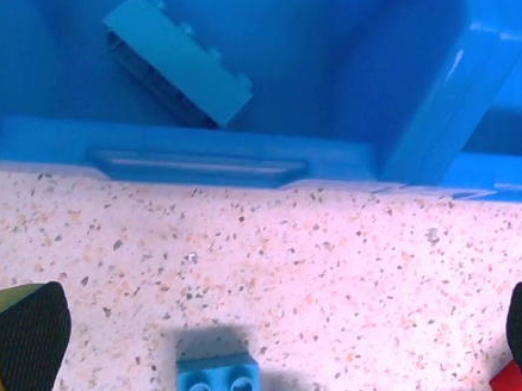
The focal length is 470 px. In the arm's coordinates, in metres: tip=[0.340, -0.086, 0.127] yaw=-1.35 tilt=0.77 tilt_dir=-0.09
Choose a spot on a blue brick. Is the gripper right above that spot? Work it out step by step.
Blue brick: at (217, 388)
Where the gripper would land: (213, 283)
Gap right in the picture: about 0.001 m
Gap up in the picture: about -0.037 m
Picture right, in the arm's axes = (cos(yaw), sin(yaw)) = (cos(-1.35), sin(-1.35)) = (0.219, -0.976)
Picture up, in the arm's axes = (-sin(yaw), cos(yaw)) = (0.976, 0.219)
Move = gap right * picture right + gap up * picture up = 0.001 * (0.219, -0.976) + (-0.037) * (0.976, 0.219) = (-0.036, -0.009) m
New position = tip + move = (0.340, -0.086) + (-0.036, -0.009) = (0.304, -0.095) m
Distance to move = sqrt((-0.036)^2 + (-0.009)^2) = 0.037 m
Lined up (within 0.02 m)? 0.037 >= 0.02, so no
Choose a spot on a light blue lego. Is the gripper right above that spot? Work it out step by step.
Light blue lego: at (156, 48)
Where the gripper would land: (213, 283)
Gap right in the picture: about -0.031 m
Gap up in the picture: about 0.091 m
Picture right, in the arm's axes = (cos(yaw), sin(yaw)) = (cos(-1.35), sin(-1.35)) = (0.219, -0.976)
Picture up, in the arm's axes = (-sin(yaw), cos(yaw)) = (0.976, 0.219)
Move = gap right * picture right + gap up * picture up = -0.031 * (0.219, -0.976) + 0.091 * (0.976, 0.219) = (0.082, 0.050) m
New position = tip + move = (0.340, -0.086) + (0.082, 0.050) = (0.422, -0.036) m
Distance to move = sqrt(0.082^2 + 0.050^2) = 0.096 m
Lined up (within 0.02 m)? 0.096 >= 0.02, so no
